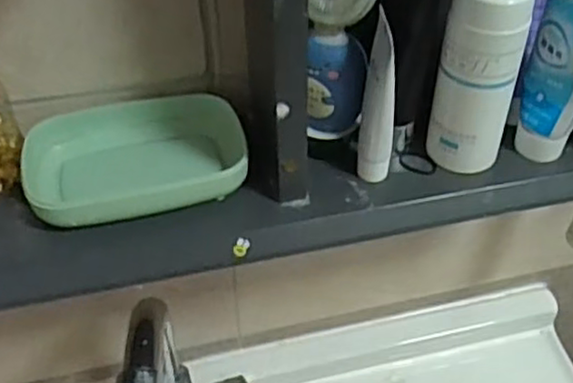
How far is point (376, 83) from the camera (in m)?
0.392
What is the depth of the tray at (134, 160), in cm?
42.0
